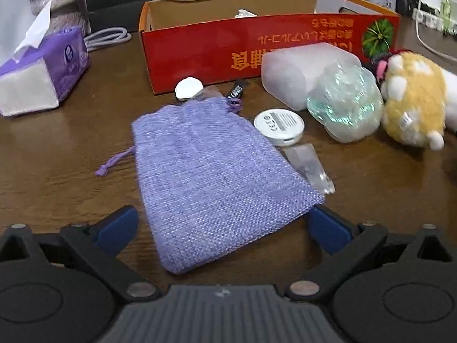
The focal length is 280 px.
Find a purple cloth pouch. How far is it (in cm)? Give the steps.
Pixel: (214, 180)
Edges: (143, 203), (275, 148)
Apparent span = sqrt((275 - 143)**2 + (203 - 148)**2) = 143 px
Actual span ~ 9.6 cm
Distance = focal length * actual span / apparent span = 280 * 9.6 / 143 = 18.8 cm
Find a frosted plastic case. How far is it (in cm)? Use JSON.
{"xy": [300, 67], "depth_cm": 23.3}
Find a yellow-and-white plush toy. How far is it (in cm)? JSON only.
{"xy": [419, 97], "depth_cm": 16.9}
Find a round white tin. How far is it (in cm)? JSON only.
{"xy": [280, 121], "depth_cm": 22.3}
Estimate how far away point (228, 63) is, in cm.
29.0
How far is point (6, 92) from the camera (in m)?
0.269
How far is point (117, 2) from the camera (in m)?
0.505
